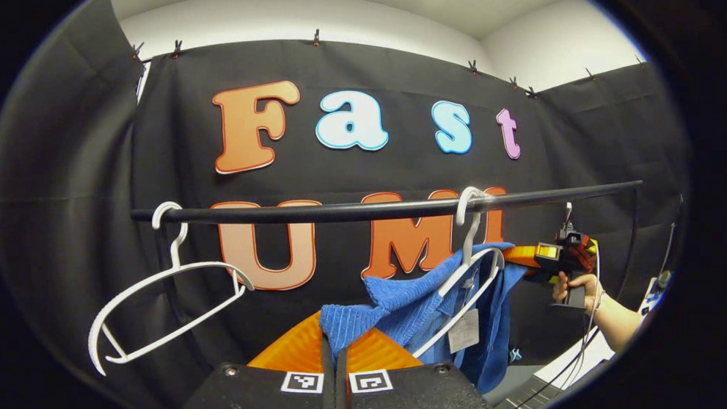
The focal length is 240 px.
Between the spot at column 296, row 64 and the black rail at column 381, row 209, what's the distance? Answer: 69.3 cm.
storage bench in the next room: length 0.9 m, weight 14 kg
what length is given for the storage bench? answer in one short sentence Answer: the storage bench's length is given as 0.9 m.
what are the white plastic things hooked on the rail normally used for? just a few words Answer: hanging up clothes
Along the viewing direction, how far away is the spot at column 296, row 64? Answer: 60.8 cm.
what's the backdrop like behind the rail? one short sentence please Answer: it's a black cloth backdrop with big colourful letters on it.
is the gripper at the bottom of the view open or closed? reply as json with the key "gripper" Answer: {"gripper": "closed"}
